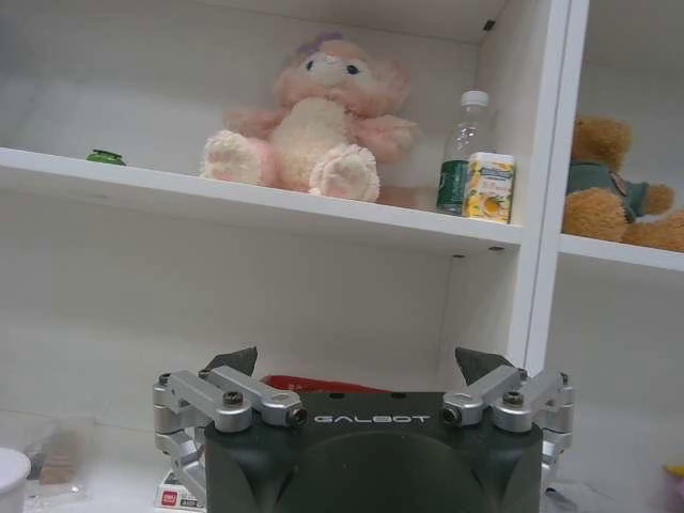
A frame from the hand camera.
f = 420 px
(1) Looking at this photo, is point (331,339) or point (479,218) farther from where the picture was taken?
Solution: point (331,339)
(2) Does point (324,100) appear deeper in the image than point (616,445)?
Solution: no
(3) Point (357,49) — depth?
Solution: about 55.3 centimetres
